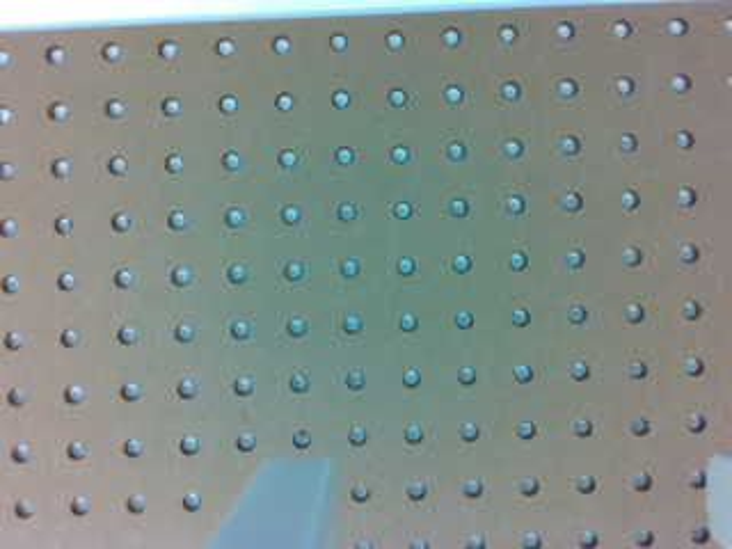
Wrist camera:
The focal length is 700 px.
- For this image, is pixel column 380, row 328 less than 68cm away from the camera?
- Yes.
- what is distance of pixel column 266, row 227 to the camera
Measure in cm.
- Approx. 31.5cm.
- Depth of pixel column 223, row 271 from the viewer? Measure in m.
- Approx. 0.315m.
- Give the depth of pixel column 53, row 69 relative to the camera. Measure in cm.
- Approx. 31.4cm.
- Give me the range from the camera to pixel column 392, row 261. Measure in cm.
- Approx. 31.5cm.
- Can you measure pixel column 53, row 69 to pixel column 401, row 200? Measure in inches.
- Approx. 6.5in.
